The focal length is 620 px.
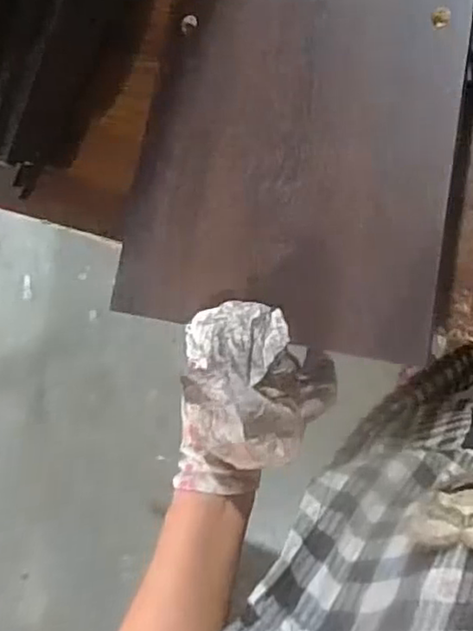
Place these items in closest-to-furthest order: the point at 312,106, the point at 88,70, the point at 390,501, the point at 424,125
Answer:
the point at 390,501, the point at 424,125, the point at 312,106, the point at 88,70

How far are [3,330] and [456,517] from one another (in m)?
1.420

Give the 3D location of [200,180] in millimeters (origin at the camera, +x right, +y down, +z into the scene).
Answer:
(-27, -111, 500)

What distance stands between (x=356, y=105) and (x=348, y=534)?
0.970 ft

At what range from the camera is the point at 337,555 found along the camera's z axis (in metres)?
0.281

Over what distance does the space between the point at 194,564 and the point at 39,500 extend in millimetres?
1166

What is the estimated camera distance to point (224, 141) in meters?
0.496

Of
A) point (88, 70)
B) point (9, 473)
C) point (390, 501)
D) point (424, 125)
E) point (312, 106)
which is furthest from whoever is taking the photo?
point (9, 473)

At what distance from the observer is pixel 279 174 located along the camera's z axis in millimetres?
468

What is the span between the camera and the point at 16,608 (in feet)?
5.072

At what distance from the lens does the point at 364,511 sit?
305 mm

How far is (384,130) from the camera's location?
42.8cm

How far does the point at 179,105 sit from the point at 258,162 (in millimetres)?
100

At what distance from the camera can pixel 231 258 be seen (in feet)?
1.586

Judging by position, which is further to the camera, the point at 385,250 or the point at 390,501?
the point at 385,250

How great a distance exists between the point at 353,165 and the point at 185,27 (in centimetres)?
21.5

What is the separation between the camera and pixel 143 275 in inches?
20.27

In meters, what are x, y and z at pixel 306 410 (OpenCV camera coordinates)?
(0.058, 0.070, 0.495)

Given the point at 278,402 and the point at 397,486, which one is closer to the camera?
the point at 397,486

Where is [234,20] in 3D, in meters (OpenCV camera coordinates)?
(-0.001, -0.256, 0.511)

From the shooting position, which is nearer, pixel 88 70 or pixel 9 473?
pixel 88 70

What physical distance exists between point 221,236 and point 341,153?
11.3 cm

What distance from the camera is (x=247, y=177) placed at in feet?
1.574
